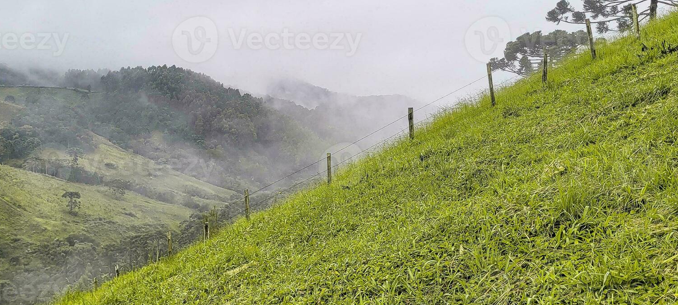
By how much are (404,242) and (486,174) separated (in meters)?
2.93

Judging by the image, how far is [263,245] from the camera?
10.6 m

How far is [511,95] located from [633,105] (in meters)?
5.85

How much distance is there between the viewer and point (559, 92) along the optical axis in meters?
12.7

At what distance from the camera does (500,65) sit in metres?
42.5

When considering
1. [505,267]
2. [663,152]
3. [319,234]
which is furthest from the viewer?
[319,234]

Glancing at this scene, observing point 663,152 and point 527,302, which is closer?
point 527,302

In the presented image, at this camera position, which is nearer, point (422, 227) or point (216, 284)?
point (422, 227)

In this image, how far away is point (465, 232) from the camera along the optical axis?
632 cm

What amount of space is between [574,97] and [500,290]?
28.1ft

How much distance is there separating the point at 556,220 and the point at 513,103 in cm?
897

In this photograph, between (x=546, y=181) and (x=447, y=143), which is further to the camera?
(x=447, y=143)

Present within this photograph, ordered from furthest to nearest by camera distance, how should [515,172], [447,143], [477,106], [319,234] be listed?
[477,106] → [447,143] → [319,234] → [515,172]

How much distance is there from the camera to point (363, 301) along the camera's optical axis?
5.50 metres

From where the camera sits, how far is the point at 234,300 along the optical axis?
7.06 metres

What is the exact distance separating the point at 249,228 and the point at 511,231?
9.75 metres

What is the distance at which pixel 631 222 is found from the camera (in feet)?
16.5

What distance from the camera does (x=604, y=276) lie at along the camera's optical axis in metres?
4.31

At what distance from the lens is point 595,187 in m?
5.92

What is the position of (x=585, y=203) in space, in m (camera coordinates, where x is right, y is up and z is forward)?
(3.20, -0.66, 5.71)

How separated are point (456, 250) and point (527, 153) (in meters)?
3.93

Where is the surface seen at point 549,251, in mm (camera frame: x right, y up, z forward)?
(2451, -1152, 5127)

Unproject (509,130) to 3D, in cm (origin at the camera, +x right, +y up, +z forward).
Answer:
(440, 58, 1115)
